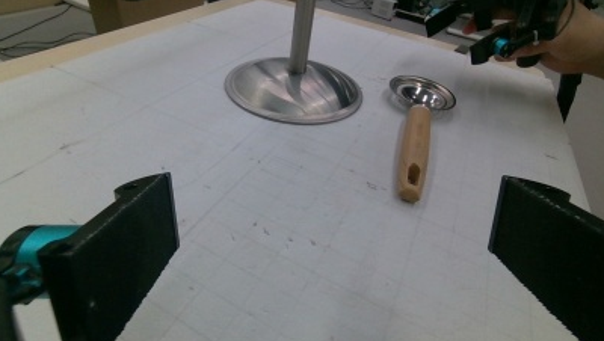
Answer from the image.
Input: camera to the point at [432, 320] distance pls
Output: ~17.8 cm.
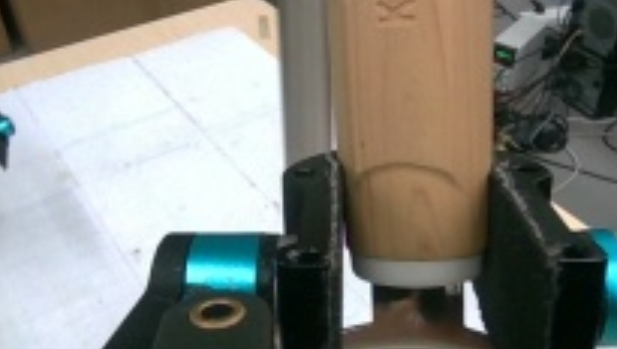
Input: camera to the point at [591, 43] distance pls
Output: ~169.6 cm.
